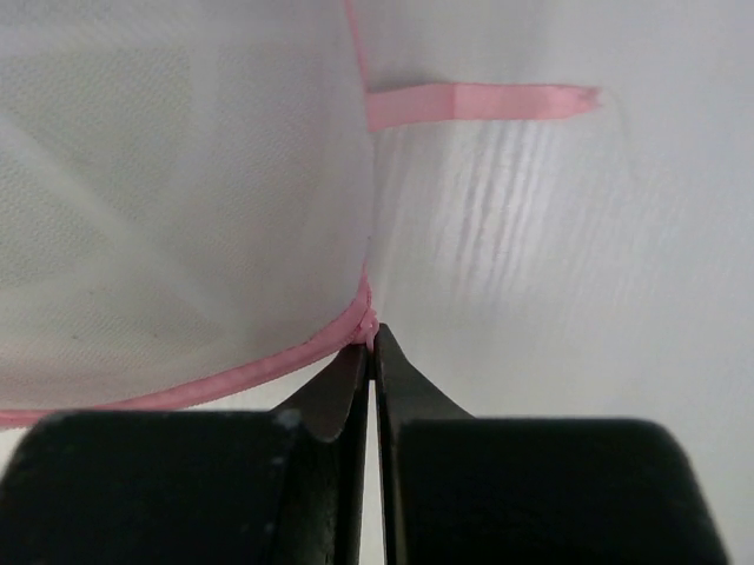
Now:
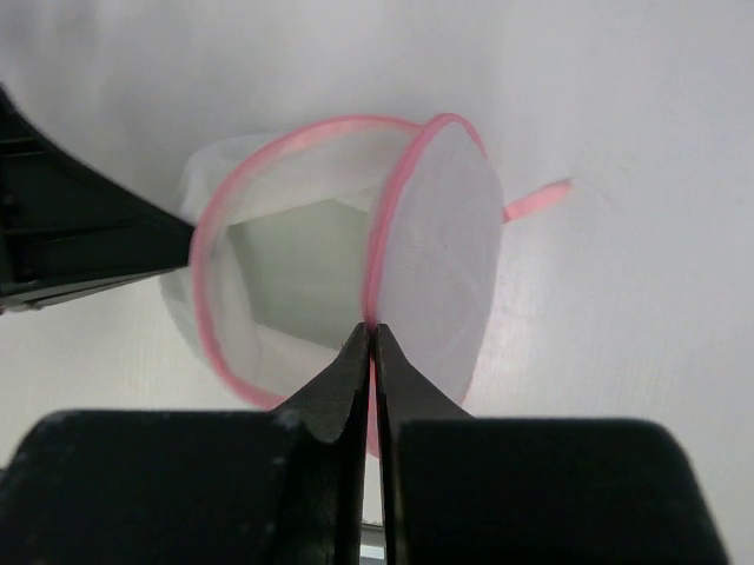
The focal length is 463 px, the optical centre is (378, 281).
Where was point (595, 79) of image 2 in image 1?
out of view
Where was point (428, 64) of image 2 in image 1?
out of view
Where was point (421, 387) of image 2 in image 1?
on the gripper
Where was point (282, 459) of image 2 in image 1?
on the gripper
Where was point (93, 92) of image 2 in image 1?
out of view
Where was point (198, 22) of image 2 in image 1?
out of view
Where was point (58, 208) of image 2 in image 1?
out of view
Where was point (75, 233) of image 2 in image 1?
out of view
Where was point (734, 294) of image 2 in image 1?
out of view
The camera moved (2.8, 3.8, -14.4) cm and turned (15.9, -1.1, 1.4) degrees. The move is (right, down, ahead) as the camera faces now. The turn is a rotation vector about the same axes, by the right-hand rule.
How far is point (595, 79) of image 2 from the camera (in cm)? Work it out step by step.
Match in image 1: out of view, so can't triangulate
Depth ≈ 28.6 cm
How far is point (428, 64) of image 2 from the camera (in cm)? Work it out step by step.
Match in image 1: out of view, so can't triangulate
Depth ≈ 28.6 cm
